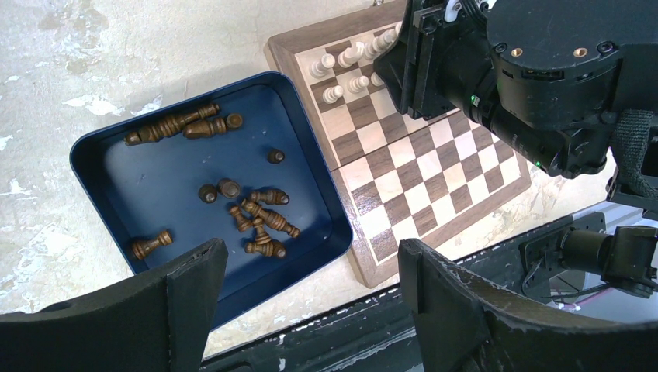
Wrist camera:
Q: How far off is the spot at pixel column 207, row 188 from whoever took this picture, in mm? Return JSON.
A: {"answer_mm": 304}
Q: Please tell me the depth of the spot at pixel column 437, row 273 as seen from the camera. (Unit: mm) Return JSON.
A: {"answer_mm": 104}
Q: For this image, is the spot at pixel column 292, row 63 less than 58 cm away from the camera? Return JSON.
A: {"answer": true}
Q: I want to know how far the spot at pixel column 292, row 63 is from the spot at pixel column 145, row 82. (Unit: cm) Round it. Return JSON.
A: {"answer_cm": 14}
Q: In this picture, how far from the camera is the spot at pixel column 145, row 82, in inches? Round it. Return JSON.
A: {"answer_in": 12}
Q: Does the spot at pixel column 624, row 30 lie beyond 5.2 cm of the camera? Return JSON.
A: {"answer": true}
